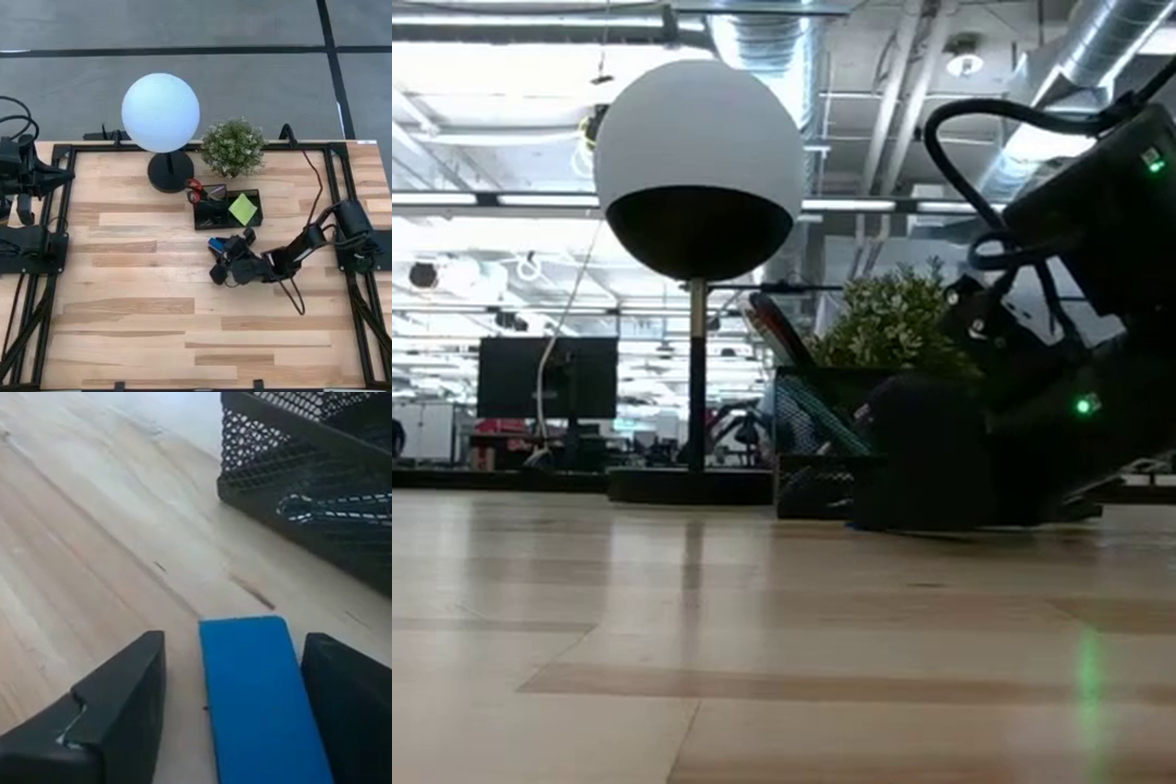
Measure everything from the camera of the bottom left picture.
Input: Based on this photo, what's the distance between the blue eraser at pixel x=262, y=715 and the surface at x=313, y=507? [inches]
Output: Going straight from the blue eraser at pixel x=262, y=715 to the surface at x=313, y=507 covers 2.3 inches.
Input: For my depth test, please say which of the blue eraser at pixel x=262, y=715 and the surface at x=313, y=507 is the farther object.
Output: Between the blue eraser at pixel x=262, y=715 and the surface at x=313, y=507, the object deeper in the scene is the surface at x=313, y=507.
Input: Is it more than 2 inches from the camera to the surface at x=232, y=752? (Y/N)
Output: Y.
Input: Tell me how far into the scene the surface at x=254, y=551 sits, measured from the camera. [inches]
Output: The distance between the camera and the surface at x=254, y=551 comes out to 5.2 inches.
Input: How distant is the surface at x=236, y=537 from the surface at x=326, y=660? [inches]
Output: The surface at x=326, y=660 and the surface at x=236, y=537 are 2.1 inches apart.
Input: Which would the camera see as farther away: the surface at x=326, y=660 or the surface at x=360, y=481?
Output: Given the surface at x=326, y=660 and the surface at x=360, y=481, the farther one from the lens is the surface at x=360, y=481.
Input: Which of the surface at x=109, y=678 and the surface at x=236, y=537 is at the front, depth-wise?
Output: Comparing the surface at x=109, y=678 and the surface at x=236, y=537, the smaller distance from the camera belongs to the surface at x=109, y=678.
